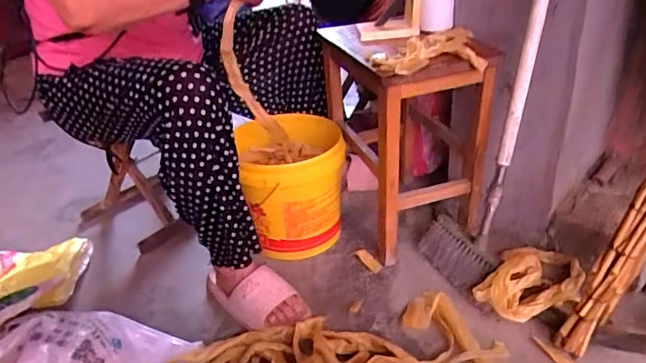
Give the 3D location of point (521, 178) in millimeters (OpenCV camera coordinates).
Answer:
(426, -6, 1061)

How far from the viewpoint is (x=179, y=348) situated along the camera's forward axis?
0.82m

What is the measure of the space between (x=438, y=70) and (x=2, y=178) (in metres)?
1.34

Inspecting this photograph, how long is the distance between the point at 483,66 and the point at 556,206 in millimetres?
362

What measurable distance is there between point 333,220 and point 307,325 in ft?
0.89

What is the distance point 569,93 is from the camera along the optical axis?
0.91 meters

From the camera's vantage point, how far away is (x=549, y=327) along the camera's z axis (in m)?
0.84

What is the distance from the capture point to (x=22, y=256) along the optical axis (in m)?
1.08

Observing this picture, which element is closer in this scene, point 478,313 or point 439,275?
point 478,313

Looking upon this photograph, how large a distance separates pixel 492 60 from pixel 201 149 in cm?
51.1

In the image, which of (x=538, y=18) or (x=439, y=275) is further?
(x=439, y=275)

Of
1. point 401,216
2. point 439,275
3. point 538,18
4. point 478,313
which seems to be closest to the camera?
point 538,18

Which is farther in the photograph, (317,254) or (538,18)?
(317,254)

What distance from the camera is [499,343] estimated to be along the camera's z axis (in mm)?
838

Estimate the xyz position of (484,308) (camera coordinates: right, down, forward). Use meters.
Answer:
(0.293, 0.230, 0.895)

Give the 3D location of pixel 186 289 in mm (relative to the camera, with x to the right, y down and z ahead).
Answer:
(-286, 227, 1039)

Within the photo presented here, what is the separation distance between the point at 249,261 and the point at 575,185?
67.1cm

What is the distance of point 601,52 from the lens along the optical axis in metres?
0.92

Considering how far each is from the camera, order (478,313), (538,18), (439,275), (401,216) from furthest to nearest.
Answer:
(401,216) → (439,275) → (478,313) → (538,18)

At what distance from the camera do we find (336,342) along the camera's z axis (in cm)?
84.1

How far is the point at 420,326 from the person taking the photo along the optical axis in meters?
0.89

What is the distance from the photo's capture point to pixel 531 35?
0.81m

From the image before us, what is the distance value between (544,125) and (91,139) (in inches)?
34.87
